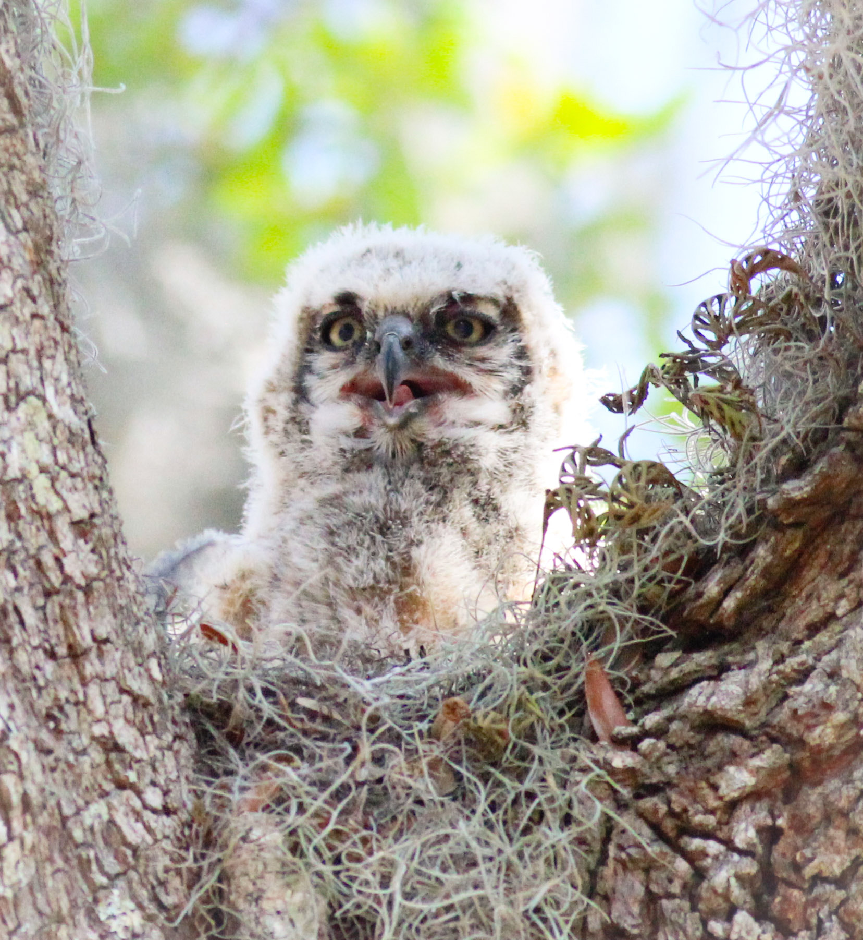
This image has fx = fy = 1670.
depth of the owl chick at <393, 444>
In cm, please. Don't use digits. Answer: fifty-eight centimetres
Depth to the point at <197, 251>, please. In cm, please. Don't use digits. Answer: seventy-four centimetres
How much distance separates the camera from the point at <463, 320>, in cm? Don't use digits. Answer: sixty-one centimetres
depth from camera for the point at <344, 408>
In cm, please. Don't use digits. Answer: sixty centimetres
Camera distance of the point at <615, 768>, in cm? Don't use digits. Answer: forty centimetres
